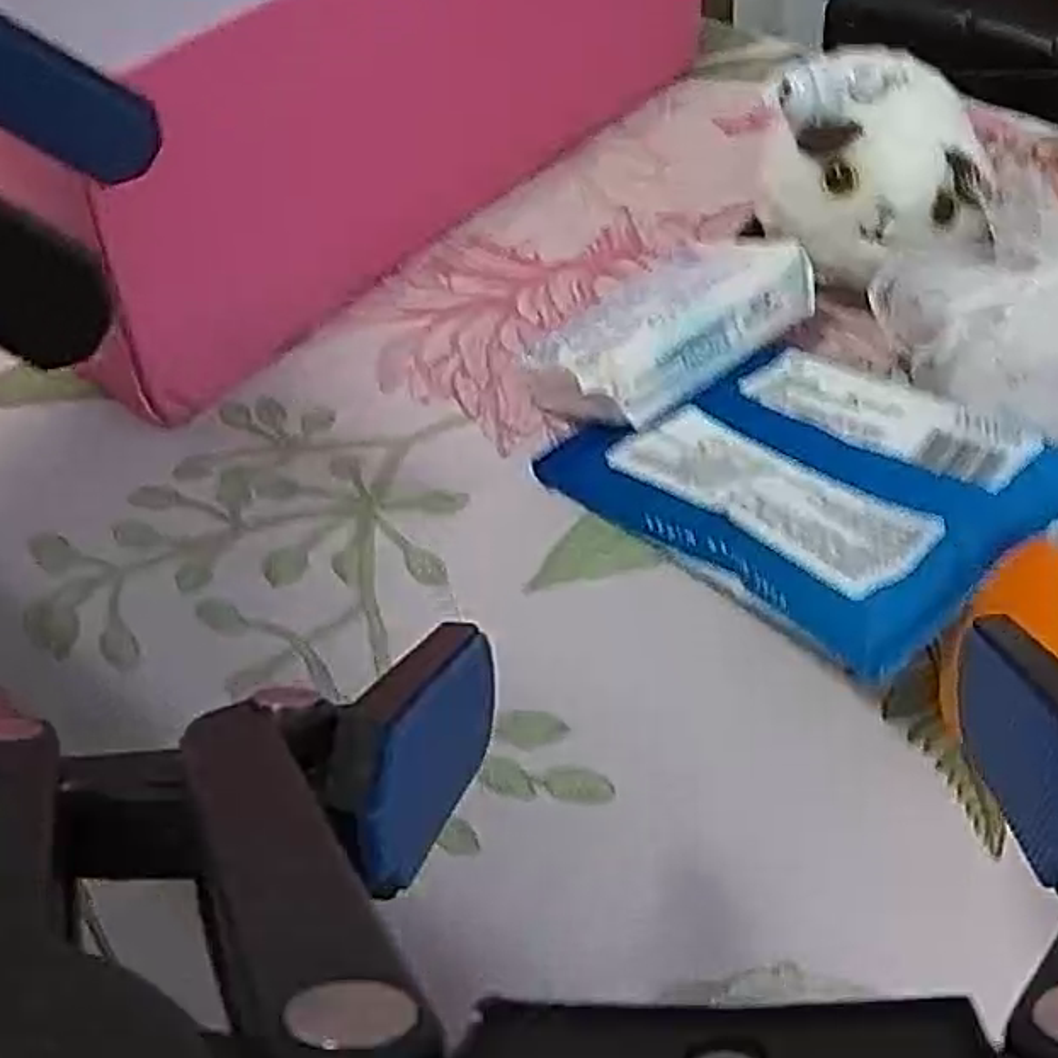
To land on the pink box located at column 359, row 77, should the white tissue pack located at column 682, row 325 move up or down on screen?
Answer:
up
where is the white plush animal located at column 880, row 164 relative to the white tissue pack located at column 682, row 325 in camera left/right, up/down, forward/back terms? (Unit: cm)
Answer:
right: 5.7 centimetres, up: 4.8 centimetres and forward: 2.4 centimetres
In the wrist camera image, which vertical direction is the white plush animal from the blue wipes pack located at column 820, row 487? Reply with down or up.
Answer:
up
